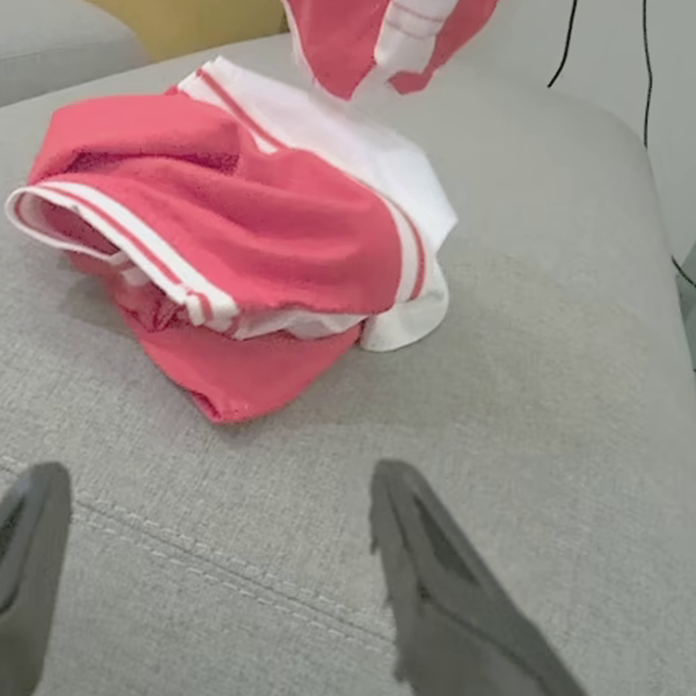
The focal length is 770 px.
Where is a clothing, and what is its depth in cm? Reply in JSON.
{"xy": [249, 209], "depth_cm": 29.1}
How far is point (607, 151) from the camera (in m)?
0.846
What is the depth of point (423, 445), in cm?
32.4
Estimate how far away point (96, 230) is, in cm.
30.7
